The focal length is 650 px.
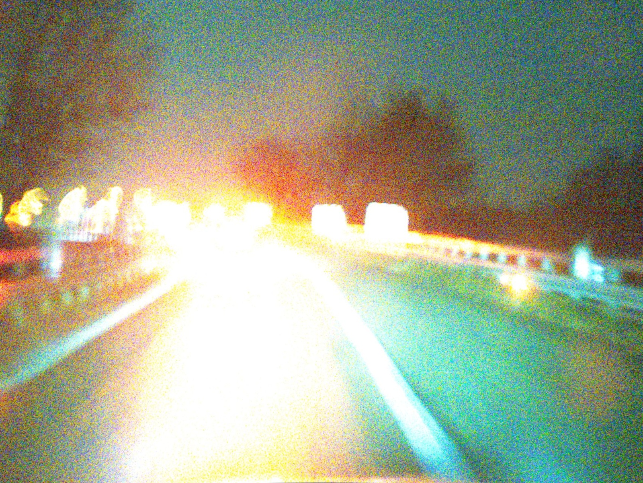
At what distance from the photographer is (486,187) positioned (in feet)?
127

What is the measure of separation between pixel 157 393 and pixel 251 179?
163 ft

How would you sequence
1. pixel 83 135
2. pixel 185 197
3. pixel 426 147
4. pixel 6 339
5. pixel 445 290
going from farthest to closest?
pixel 185 197 → pixel 426 147 → pixel 83 135 → pixel 445 290 → pixel 6 339

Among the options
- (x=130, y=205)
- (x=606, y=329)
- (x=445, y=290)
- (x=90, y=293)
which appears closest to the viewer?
(x=606, y=329)

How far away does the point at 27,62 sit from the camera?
1274cm

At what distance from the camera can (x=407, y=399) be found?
19.6 ft

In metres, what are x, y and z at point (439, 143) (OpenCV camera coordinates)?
(6.96, -5.51, 38.44)

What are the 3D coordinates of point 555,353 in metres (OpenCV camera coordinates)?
(2.99, 1.36, 8.32)

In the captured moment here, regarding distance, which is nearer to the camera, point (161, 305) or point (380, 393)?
point (380, 393)

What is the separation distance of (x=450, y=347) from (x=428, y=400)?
105 inches

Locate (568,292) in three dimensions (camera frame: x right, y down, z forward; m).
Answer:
(4.65, 0.91, 12.23)

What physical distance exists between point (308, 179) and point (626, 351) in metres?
32.8

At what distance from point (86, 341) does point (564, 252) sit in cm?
846

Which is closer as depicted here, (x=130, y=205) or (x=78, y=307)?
(x=78, y=307)

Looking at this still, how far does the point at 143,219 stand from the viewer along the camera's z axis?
2907 inches

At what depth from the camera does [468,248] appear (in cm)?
1922

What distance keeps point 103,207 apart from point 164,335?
7398 centimetres

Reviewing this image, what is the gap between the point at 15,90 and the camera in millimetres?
21479

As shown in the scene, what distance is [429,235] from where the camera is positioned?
102 feet

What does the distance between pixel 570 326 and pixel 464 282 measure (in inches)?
245

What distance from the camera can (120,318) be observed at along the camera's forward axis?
1113 centimetres

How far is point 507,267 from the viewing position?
15551 millimetres
